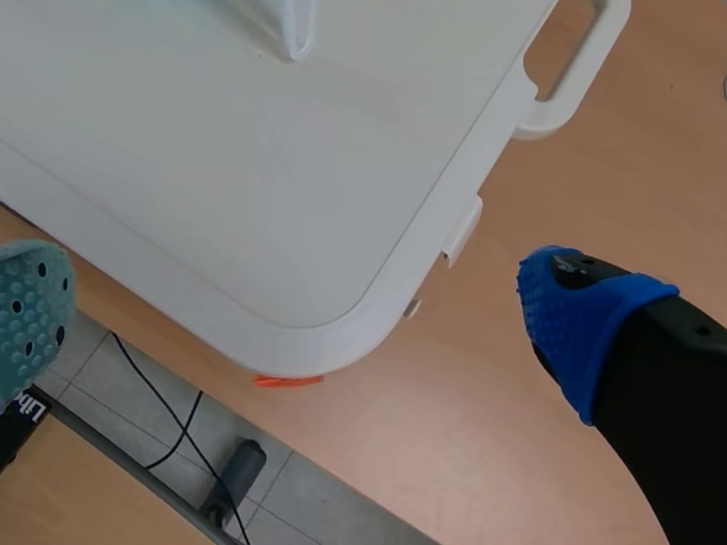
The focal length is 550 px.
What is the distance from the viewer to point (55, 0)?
0.261 meters

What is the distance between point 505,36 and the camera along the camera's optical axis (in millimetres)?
324

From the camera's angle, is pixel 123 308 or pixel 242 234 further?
pixel 123 308

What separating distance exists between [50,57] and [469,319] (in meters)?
0.409

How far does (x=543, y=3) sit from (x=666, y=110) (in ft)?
1.341

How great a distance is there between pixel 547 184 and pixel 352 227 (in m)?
0.381

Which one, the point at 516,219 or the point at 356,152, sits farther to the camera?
the point at 516,219

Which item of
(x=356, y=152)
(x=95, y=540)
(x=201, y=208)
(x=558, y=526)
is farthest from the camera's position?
(x=558, y=526)

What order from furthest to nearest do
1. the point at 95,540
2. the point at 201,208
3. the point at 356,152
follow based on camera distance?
the point at 95,540
the point at 356,152
the point at 201,208

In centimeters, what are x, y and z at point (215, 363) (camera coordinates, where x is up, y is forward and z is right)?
(-7.8, 47.1, -12.8)

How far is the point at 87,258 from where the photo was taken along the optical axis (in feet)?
0.808

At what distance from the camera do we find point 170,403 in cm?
112.8

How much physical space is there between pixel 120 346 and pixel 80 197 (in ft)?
3.178

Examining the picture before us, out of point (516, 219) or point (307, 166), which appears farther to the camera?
point (516, 219)

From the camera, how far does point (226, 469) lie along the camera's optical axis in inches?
43.48

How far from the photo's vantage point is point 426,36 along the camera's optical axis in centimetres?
31.0

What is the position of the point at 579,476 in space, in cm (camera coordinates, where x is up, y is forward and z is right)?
(-19.6, 53.6, 20.8)

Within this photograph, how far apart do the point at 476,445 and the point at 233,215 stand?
355 millimetres

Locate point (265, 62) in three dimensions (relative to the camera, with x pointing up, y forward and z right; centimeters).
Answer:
(11.2, 28.3, -5.2)

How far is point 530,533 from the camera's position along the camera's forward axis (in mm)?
515

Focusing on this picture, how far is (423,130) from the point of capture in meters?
0.300

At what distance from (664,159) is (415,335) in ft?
1.251

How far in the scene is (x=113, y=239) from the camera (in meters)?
0.250
